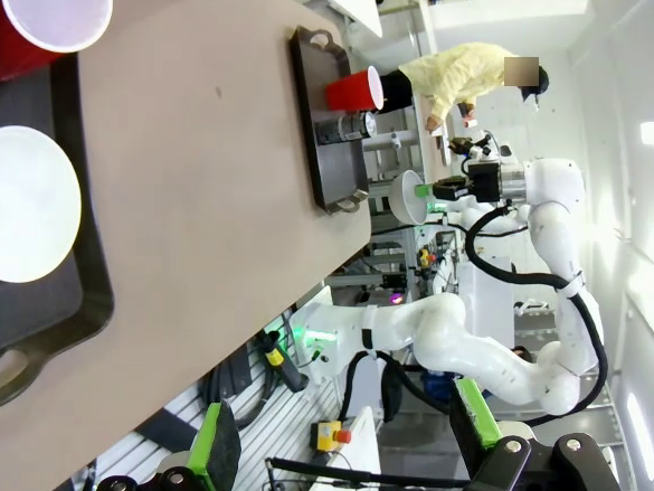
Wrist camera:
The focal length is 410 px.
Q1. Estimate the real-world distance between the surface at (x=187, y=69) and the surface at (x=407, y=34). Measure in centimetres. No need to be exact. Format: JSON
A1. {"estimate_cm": 340}

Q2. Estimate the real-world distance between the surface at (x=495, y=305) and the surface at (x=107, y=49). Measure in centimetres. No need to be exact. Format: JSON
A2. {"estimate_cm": 221}

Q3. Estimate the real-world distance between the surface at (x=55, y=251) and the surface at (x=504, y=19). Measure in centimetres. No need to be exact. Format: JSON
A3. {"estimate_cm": 457}

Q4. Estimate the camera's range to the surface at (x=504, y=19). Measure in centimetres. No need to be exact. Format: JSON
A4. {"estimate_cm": 355}

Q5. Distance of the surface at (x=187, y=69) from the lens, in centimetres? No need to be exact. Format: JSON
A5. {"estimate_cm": 54}

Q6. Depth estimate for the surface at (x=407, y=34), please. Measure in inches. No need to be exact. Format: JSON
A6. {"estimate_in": 131}

